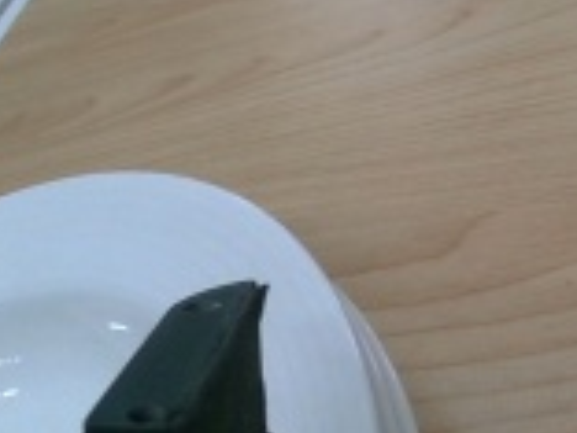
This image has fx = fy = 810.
Operator: nearer the camera? the spot at (345, 209) or the spot at (371, 320)
Return JSON.
Robot: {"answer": "spot at (371, 320)"}
Operator: The spot at (116, 12) or the spot at (257, 116), which one's closer? Return JSON.
Robot: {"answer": "spot at (257, 116)"}
Operator: In this image, which is closer: the spot at (153, 264) or the spot at (345, 146)? Return JSON.
Robot: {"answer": "spot at (153, 264)"}
